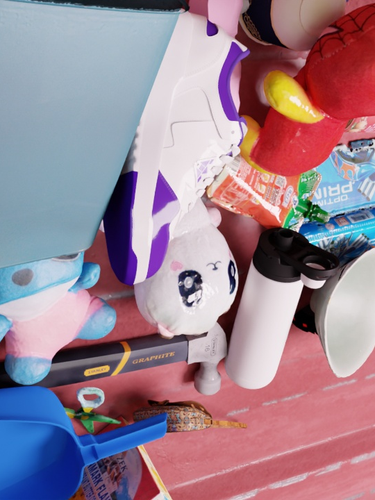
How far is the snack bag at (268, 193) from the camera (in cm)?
72.2
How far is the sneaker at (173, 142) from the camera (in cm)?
57.2
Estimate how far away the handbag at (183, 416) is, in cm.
83.7
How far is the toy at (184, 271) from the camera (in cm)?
70.1
